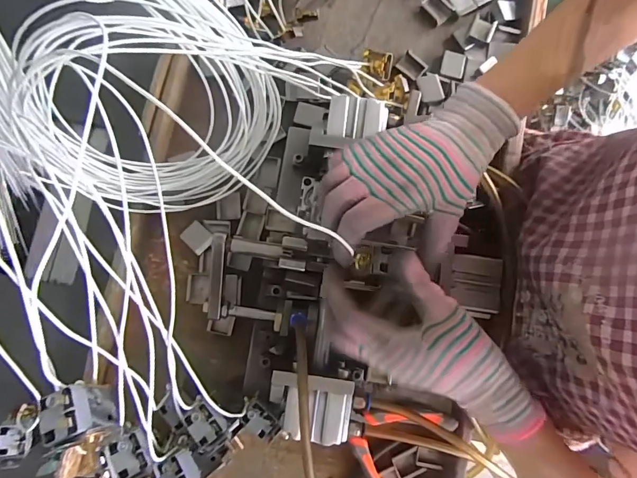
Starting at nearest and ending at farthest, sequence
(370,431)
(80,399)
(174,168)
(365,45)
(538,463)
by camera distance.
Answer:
(80,399)
(538,463)
(370,431)
(174,168)
(365,45)

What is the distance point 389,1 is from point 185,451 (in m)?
0.533

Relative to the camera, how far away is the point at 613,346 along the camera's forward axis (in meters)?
0.229

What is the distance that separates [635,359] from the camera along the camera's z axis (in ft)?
0.705

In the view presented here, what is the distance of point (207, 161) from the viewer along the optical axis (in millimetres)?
425

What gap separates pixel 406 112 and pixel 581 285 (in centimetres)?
23.5

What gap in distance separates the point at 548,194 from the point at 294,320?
9.80 inches

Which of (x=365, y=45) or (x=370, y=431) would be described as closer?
(x=370, y=431)

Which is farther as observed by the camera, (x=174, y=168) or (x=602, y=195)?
(x=174, y=168)

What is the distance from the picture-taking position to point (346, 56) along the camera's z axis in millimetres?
474

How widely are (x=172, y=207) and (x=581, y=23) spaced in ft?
1.297

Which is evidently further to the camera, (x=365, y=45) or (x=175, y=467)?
(x=365, y=45)

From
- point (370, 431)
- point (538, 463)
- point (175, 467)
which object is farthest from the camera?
point (370, 431)

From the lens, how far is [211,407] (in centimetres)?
31.9

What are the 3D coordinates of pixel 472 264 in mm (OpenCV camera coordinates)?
(148, 25, 383)

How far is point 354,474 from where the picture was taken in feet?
1.390

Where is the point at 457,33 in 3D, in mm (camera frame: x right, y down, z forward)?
(168, -249, 478)

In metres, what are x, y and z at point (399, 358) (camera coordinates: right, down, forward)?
(0.060, 0.089, 0.294)

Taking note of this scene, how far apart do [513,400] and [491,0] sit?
46.1cm

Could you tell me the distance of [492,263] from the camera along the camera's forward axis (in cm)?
38.4

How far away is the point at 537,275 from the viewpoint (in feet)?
0.978

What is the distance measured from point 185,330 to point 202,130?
8.98 inches

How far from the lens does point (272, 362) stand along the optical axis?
40.4 cm
